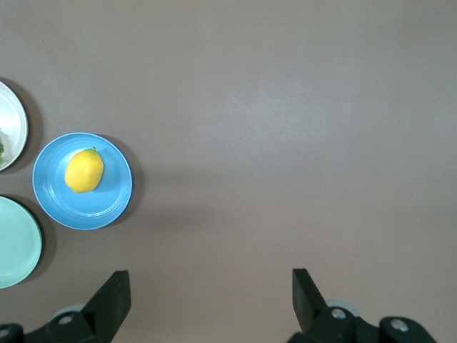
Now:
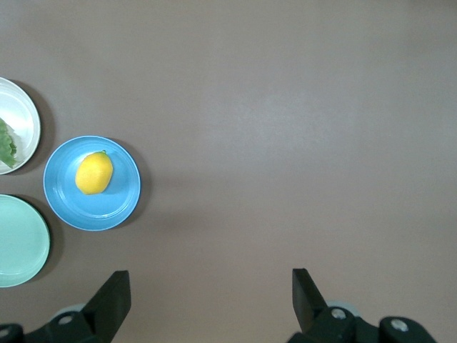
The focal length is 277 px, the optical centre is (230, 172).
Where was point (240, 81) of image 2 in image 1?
[231, 72]
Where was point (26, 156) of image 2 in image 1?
[13, 155]
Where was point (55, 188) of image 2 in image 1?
[45, 187]
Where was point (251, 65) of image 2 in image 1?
[243, 56]
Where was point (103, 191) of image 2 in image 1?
[94, 189]
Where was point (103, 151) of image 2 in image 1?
[93, 148]
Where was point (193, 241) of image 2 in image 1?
[187, 237]
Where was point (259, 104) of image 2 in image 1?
[252, 96]
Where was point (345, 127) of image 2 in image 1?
[341, 118]
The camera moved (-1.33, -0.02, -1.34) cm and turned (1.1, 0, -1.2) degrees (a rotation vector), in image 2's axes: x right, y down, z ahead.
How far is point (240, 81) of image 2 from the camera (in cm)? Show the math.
In image 1: (231, 72)
Lens distortion: small
With the camera's turn undone = (231, 72) rotated by (-1.1, 0, 1.2) degrees = (233, 78)
Parallax in x = 233 - 240 = -7 px, too small to triangulate
Depth by eye ≈ 58.2 cm
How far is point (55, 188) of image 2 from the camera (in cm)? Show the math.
In image 1: (45, 187)
Lens distortion: small
With the camera's turn undone = (45, 187) rotated by (-1.1, 0, 1.2) degrees = (44, 188)
Parallax in x = 44 - 55 = -11 px
Pixels from centre = 44 - 230 = -186 px
Depth = (focal length · move right - pixels from centre · move ahead) / parallax = (277 · (-1.33) - (-186) · (-1.34)) / (-11) = (-368.41 - 249.24) / (-11) = -617.65 / (-11) = 56.1 cm
